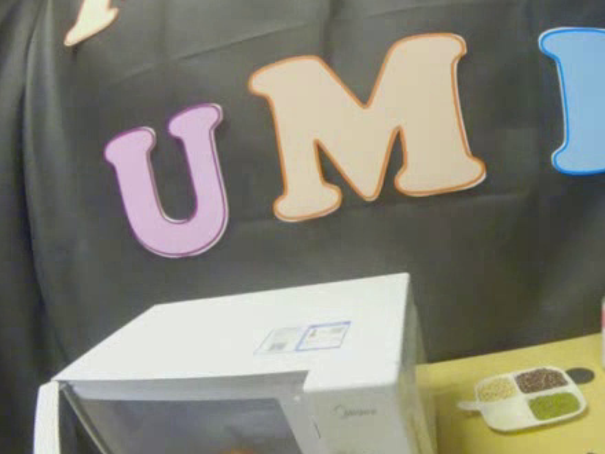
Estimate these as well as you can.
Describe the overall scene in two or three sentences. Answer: A white microwave stands in front of a dark cloth backdrop decorated with large colourful cut-out letters, including a purple U and an orange-edged M. To its right, a small divided dish holding beige, dark brown and green contents sits on a yellow surface.
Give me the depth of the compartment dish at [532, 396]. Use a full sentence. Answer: The distance between the lens and the compartment dish at [532, 396] is 539 millimeters.
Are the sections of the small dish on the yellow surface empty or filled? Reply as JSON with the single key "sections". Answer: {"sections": "filled"}
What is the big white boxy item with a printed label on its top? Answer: It is a microwave oven.
